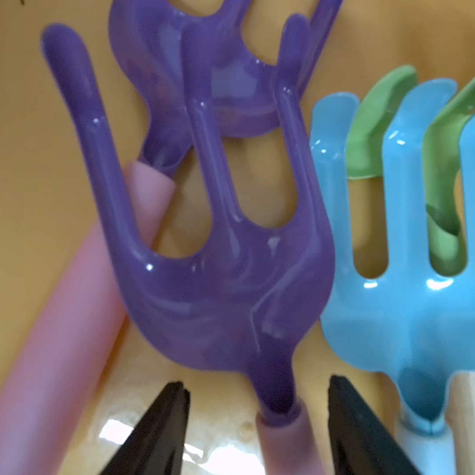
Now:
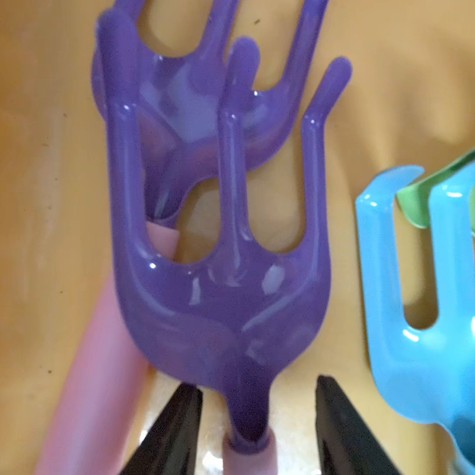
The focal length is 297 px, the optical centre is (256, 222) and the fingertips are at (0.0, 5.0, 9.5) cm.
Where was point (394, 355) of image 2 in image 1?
[345, 304]
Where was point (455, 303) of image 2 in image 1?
[406, 255]
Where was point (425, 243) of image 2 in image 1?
[374, 189]
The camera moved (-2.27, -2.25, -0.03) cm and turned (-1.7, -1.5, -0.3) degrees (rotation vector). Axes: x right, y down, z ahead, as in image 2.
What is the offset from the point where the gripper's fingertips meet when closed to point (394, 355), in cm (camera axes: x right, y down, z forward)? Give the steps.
In image 1: (345, 304)
Lens distortion: small
Without the rotation = (345, 304) rotated by (1.7, 1.5, 0.3) degrees = (352, 296)
Disparity in y = 296 - 355 = -59 px
Pixels from centre = 296 - 222 = 74 px
Depth = (focal length * move down - pixels from centre * move ahead) / disparity = (297 * (-2.25) - 74 * (-0.03)) / (-59) = (-668.25 - (-2.22)) / (-59) = -666.03 / (-59) = 11.3 cm
Right of the camera ≈ 5.3 cm
Down from the camera ≈ 4.7 cm
Offset = (right, down, depth) - fingertips = (5.3, 4.7, 11.3) - (0.0, 5.0, 9.5) = (5.3, -0.3, 1.8) cm
If I closed now, would that point be between the fingertips? no
